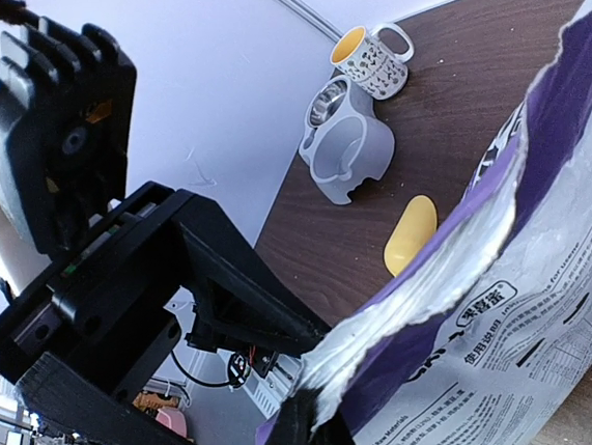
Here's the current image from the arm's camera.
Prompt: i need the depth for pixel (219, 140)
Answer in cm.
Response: 77.6

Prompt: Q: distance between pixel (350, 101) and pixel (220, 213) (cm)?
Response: 52.9

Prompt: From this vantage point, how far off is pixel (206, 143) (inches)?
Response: 30.1

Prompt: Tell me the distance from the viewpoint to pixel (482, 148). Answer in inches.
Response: 15.5

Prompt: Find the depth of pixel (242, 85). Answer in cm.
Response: 78.7

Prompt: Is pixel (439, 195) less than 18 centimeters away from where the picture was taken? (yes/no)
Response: no

